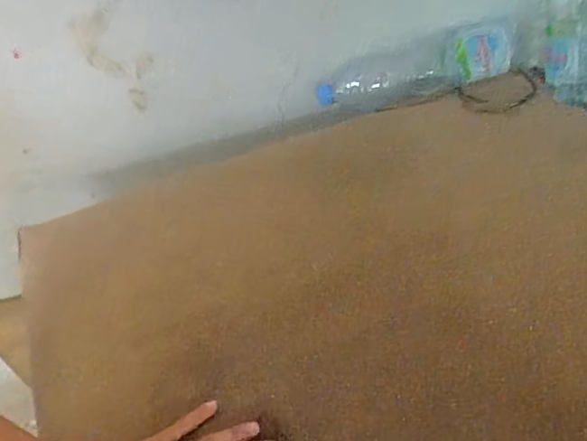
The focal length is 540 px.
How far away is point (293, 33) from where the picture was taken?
77.8cm

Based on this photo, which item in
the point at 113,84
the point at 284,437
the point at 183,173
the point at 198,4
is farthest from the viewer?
the point at 183,173

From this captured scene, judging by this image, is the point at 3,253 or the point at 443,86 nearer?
the point at 443,86

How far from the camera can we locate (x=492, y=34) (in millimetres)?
802

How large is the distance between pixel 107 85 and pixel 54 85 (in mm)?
75

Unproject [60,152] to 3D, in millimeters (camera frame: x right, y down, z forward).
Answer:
(-365, -107, 849)

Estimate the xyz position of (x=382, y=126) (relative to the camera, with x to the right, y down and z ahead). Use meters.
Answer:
(0.135, -0.143, 0.820)

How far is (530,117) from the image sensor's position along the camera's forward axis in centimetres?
80.7

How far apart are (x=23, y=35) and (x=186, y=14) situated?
0.221 m

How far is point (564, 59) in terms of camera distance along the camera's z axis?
0.766 m

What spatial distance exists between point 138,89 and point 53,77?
0.117 metres

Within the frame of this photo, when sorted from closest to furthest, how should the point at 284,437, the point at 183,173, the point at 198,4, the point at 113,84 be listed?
1. the point at 284,437
2. the point at 198,4
3. the point at 113,84
4. the point at 183,173

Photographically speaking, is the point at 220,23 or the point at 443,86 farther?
the point at 443,86

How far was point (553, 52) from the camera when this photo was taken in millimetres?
766

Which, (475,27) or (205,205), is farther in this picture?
(205,205)

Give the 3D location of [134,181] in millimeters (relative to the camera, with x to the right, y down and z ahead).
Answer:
(-262, -65, 890)

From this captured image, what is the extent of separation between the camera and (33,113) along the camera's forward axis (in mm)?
807

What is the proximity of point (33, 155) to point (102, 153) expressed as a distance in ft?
0.341

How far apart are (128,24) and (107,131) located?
186mm

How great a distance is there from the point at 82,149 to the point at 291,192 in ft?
1.102

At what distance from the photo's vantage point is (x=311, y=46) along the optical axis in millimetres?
808

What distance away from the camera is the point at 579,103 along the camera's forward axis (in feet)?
2.619

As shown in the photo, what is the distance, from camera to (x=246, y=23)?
74.2 cm
